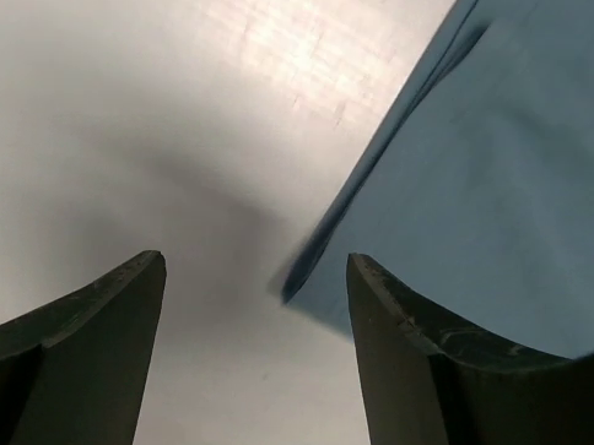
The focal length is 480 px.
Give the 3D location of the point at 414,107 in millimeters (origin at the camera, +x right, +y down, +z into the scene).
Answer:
(50, -50, 210)

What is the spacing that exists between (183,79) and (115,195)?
0.057 m

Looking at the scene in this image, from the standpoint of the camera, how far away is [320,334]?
0.232 metres

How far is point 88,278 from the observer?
0.209 m

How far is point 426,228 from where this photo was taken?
22.5 centimetres

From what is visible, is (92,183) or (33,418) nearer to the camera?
(33,418)

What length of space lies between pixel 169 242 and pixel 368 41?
12.0cm

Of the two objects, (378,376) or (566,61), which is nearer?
(378,376)

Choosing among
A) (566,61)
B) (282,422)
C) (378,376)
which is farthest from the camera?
(282,422)

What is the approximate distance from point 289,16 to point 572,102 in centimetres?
13.2

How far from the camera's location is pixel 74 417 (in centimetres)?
8.5

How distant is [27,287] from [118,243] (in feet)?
0.148

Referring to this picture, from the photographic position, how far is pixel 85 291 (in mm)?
106

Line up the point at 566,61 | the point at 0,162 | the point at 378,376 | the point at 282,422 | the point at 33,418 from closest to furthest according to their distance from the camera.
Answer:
the point at 33,418 < the point at 378,376 < the point at 0,162 < the point at 566,61 < the point at 282,422

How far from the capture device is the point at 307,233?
8.58 inches

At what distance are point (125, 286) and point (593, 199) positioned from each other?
21.9 cm

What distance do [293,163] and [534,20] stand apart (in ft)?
0.390

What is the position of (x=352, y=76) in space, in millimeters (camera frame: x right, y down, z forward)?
(23, -61, 202)

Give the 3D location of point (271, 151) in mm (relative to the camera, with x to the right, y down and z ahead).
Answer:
(-11, -30, 206)

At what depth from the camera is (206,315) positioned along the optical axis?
0.727 ft

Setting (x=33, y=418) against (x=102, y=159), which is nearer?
(x=33, y=418)

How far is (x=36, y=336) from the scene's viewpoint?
8.1 cm

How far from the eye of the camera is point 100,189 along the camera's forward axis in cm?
19.9
